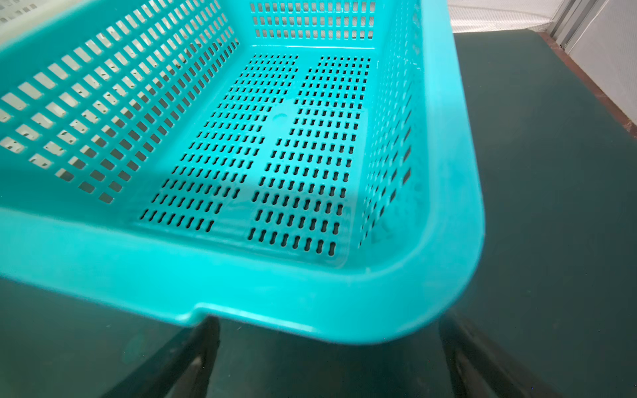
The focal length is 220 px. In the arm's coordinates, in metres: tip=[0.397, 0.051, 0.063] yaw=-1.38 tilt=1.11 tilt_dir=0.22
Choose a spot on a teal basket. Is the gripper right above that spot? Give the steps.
Teal basket: pixel (237, 158)
Going straight down, the gripper lands at: (324, 320)
Gap right in the image ≈ -0.087 m
Gap up in the image ≈ 0.139 m
Image right, in the arm's axes = (cos(yaw), sin(yaw)) = (cos(-1.38), sin(-1.38)) = (0.190, -0.982)
Image up, in the arm's axes = (-sin(yaw), cos(yaw)) = (0.982, 0.190)
Move = gap right × image right + gap up × image up = -0.087 × (0.190, -0.982) + 0.139 × (0.982, 0.190) = (0.120, 0.112) m
Goal = tip + move = (0.397, 0.051) + (0.120, 0.112) = (0.517, 0.163) m
Length of the move = √(0.120² + 0.112²) = 0.164 m
Lined up (within 0.02 m)? 0.164 ≥ 0.02, so no
